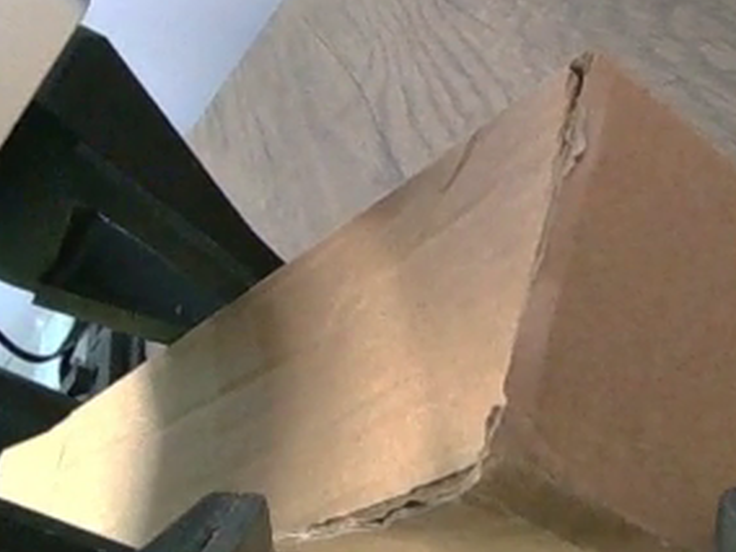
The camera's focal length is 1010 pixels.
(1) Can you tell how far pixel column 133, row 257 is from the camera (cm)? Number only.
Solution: 20.5
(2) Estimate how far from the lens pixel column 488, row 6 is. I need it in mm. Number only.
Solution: 399
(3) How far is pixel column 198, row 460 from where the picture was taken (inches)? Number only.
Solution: 6.5
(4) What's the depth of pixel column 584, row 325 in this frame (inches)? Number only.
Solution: 3.9
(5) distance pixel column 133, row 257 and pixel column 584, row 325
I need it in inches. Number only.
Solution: 4.9
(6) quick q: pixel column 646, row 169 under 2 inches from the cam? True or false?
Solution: false
